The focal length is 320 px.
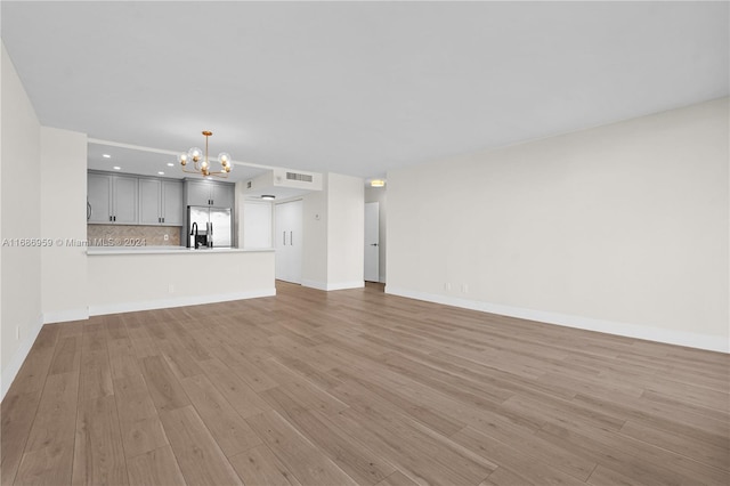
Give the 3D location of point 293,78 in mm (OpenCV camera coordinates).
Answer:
(-660, -1525, 2984)

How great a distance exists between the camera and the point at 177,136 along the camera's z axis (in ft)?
15.5

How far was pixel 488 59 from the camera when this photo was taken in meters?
2.66

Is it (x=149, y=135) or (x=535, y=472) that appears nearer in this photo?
(x=535, y=472)

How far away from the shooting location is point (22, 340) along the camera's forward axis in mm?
3006

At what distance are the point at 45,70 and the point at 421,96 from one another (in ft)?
11.3

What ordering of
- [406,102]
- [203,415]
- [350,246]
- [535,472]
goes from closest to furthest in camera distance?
[535,472] → [203,415] → [406,102] → [350,246]

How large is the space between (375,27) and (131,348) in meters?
3.80

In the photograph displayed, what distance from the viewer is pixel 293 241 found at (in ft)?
29.1

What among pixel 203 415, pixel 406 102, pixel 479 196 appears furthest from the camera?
pixel 479 196

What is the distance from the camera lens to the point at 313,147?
5363 millimetres

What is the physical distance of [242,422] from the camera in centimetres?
205

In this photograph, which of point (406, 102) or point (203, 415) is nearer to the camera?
point (203, 415)

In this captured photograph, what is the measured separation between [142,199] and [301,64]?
6.59 m

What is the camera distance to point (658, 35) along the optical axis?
235cm

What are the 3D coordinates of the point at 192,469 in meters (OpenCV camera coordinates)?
(-0.87, 1.14, 1.62)

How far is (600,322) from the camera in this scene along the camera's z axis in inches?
166

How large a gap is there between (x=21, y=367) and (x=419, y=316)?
443 cm

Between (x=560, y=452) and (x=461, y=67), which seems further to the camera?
(x=461, y=67)

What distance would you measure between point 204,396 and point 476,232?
183 inches

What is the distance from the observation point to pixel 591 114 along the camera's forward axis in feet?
12.5

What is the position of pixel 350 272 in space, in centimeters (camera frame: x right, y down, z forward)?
(-35, 71, 784)

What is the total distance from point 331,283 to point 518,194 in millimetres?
4328
